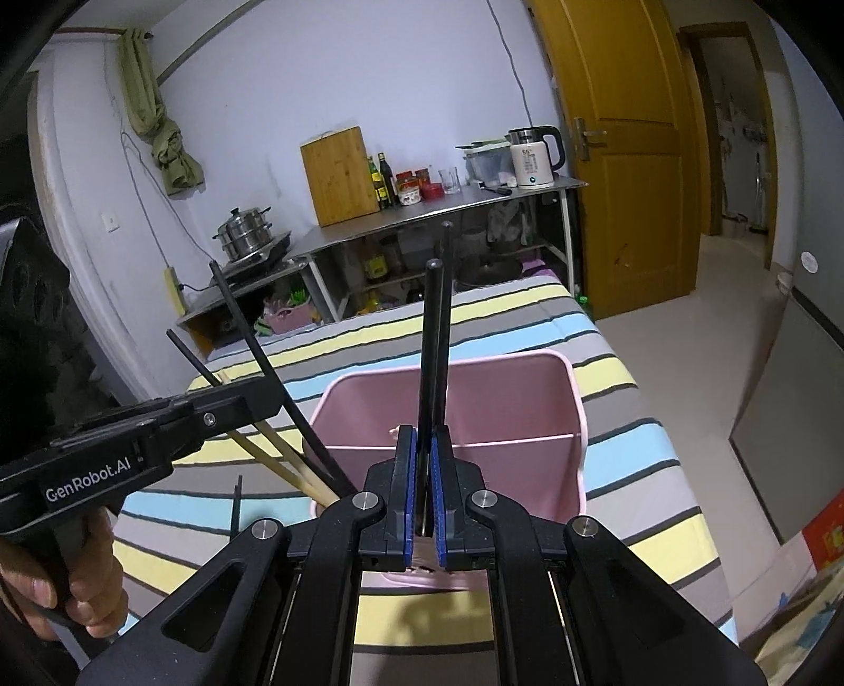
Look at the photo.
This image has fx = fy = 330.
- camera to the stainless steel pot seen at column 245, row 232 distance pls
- 1196 millimetres
